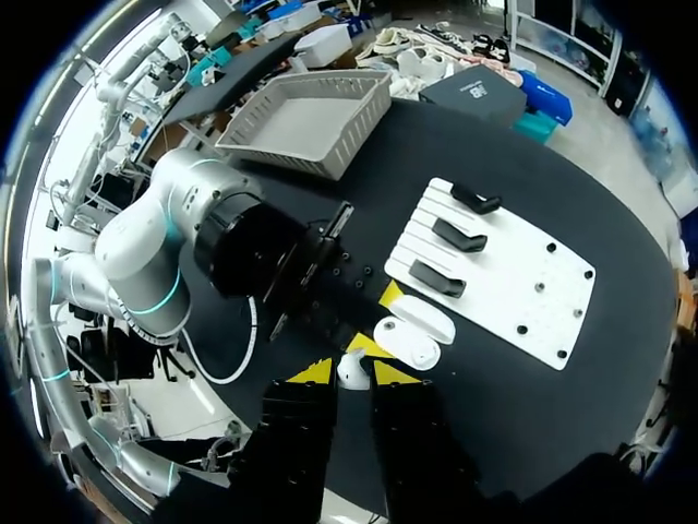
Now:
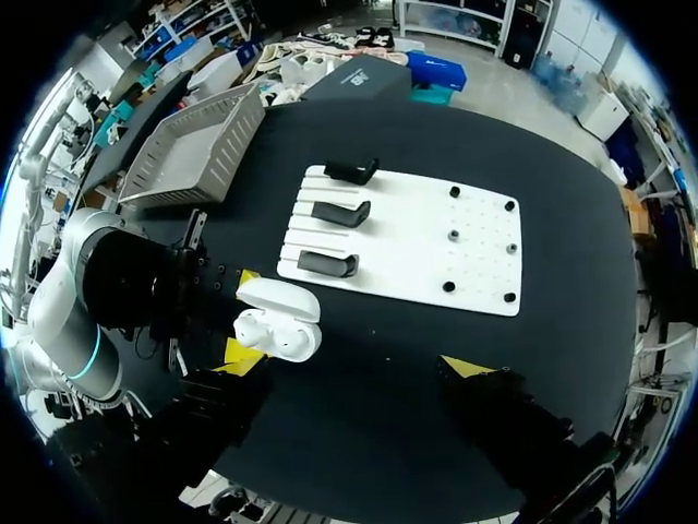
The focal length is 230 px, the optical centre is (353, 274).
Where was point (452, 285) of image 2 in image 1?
[524, 329]
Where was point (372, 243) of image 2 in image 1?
[476, 271]
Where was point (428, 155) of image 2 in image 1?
[537, 203]
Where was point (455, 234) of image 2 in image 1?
[541, 286]
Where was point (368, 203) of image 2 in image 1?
[485, 237]
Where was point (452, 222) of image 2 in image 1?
[541, 274]
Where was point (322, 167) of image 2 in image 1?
[448, 184]
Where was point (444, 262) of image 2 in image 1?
[525, 307]
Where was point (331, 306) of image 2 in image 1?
hidden
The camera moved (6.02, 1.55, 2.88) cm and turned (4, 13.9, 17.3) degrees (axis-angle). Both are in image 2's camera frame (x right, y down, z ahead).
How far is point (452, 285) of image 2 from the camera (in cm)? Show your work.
In image 1: (524, 329)
Lens distortion: too large to triangulate
Depth ≈ 23.4 cm
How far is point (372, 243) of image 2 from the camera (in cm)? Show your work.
In image 1: (476, 271)
Lens distortion: too large to triangulate
Depth ≈ 26.2 cm
